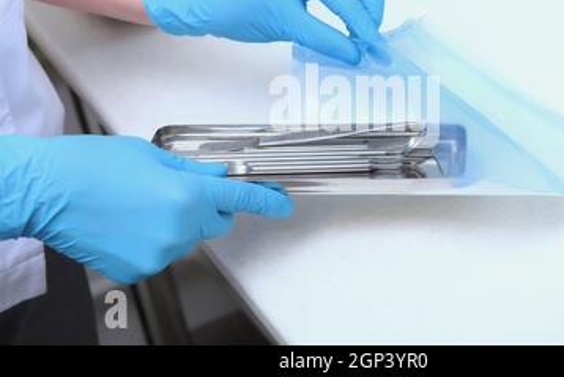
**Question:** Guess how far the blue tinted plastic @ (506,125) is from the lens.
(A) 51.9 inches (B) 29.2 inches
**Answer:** B

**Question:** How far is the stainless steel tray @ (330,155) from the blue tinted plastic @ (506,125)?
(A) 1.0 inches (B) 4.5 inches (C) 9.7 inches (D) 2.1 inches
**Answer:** B

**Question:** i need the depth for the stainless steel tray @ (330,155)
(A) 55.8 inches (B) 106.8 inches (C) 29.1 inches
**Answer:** C

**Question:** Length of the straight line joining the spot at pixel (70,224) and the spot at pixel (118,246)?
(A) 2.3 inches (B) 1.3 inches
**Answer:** B

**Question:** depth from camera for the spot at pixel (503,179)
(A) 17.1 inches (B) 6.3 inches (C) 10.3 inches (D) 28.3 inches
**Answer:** D

